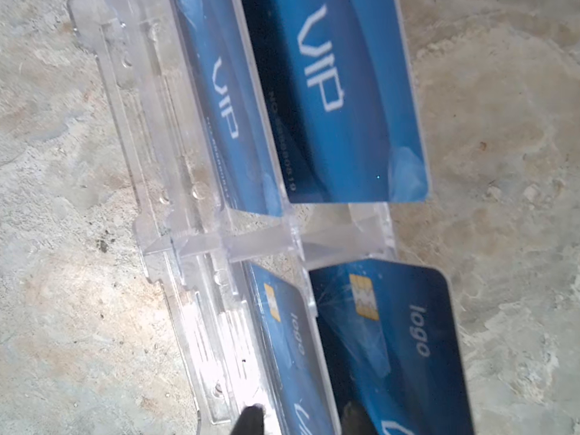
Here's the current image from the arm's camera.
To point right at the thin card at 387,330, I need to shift 24 mm right and 16 mm up.
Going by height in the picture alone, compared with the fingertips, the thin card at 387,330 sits higher.
